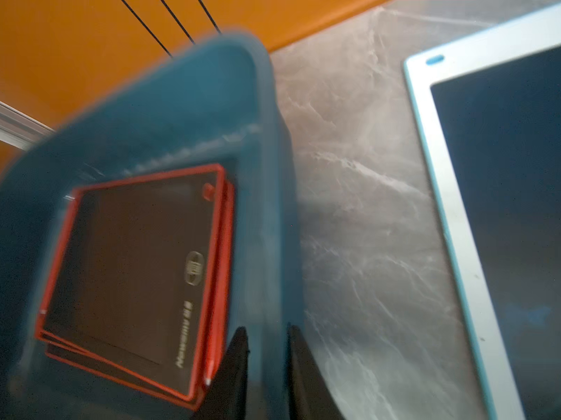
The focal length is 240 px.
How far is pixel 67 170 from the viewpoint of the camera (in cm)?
26.8

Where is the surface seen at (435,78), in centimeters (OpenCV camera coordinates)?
(10.4, -8.3, 16.4)

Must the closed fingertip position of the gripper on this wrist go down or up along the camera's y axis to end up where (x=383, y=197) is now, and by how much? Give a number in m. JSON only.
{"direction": "up", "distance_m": 0.057}

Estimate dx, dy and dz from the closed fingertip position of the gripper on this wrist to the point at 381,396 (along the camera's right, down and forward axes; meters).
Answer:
(0.057, 0.041, 0.031)

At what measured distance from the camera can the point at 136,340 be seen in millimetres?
179

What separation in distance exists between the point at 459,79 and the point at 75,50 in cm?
41.2

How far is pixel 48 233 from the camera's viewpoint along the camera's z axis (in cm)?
28.0

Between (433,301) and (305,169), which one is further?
(305,169)

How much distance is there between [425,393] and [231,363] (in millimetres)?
106

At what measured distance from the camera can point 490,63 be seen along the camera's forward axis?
15.6 cm

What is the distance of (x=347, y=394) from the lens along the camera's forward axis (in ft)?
0.436

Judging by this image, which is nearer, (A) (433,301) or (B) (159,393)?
(A) (433,301)

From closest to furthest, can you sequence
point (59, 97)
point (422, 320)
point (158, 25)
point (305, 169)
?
point (422, 320) → point (305, 169) → point (158, 25) → point (59, 97)

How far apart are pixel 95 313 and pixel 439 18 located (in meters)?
0.368

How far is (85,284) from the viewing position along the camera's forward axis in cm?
22.7

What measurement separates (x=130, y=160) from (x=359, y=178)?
238 millimetres

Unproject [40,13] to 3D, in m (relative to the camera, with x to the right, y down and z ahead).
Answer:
(-0.268, -0.205, 0.243)

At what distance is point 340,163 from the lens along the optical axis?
0.577ft

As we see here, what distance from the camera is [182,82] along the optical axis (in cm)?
17.2

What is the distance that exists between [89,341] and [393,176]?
0.277 metres

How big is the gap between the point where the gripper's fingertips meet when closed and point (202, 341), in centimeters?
8.3

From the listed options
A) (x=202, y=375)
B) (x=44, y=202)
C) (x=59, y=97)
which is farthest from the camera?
(x=59, y=97)

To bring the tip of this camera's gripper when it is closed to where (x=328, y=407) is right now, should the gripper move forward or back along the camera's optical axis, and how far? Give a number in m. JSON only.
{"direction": "back", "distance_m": 0.036}

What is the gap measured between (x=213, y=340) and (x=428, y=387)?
0.124m

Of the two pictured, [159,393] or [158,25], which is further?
[158,25]

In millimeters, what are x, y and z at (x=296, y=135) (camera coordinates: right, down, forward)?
(13, -59, 200)

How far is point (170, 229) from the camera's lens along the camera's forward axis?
0.199 meters
